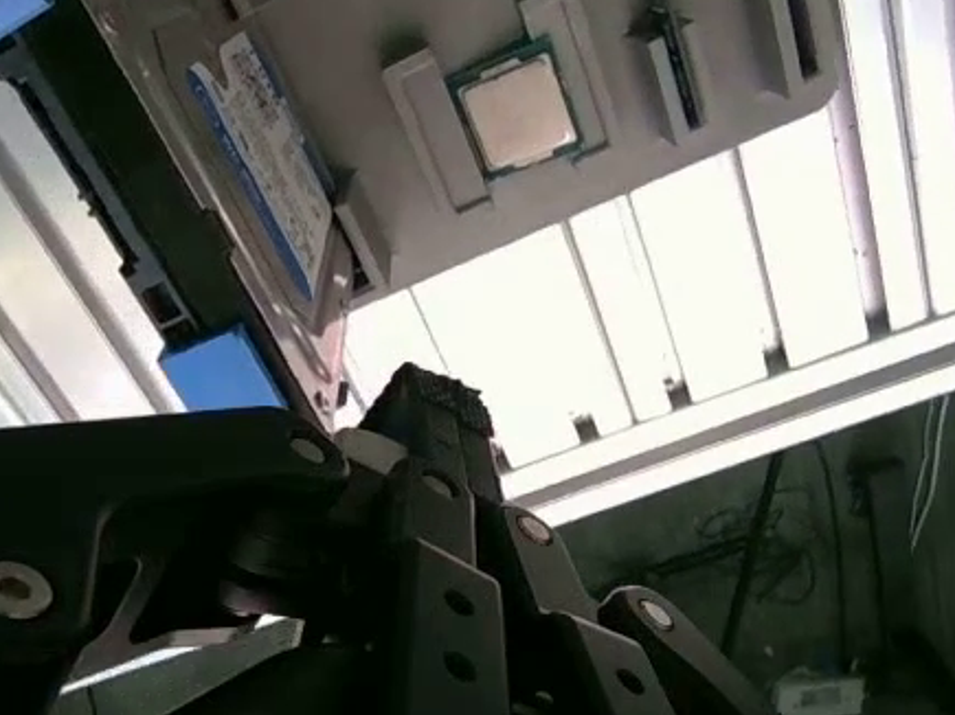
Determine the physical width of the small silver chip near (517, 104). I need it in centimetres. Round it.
3 cm.
